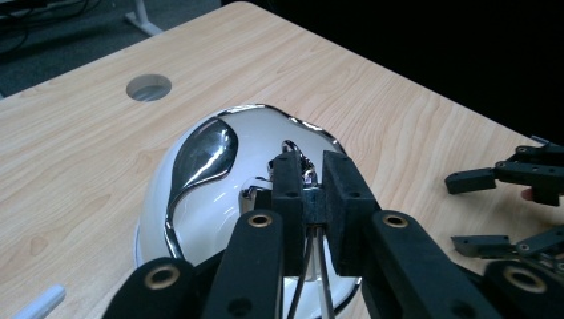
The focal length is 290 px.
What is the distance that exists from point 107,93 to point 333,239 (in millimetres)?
330

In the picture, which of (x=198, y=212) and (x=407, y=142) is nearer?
(x=198, y=212)

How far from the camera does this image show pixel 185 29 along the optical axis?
413 millimetres

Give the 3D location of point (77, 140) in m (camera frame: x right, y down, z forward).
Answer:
(-0.198, -0.019, 0.278)

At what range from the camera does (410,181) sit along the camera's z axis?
0.949 feet

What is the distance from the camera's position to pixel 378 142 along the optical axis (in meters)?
0.317

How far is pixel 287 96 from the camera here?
13.72 inches

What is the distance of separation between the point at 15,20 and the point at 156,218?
208.2 centimetres

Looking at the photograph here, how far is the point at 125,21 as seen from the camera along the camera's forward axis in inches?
64.15

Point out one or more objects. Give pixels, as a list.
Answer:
- thin metal wire utensil (306, 262)

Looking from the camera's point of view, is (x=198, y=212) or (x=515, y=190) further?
(x=515, y=190)

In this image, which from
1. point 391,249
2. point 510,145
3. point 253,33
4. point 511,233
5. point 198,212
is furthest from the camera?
point 253,33

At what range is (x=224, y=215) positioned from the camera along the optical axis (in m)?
0.124

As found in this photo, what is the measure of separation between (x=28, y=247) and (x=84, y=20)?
6.081 feet

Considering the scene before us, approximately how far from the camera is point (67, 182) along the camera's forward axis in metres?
0.250

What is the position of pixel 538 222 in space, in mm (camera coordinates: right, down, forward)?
(245, 60, 275)

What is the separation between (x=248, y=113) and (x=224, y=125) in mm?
29

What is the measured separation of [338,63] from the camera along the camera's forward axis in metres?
0.402
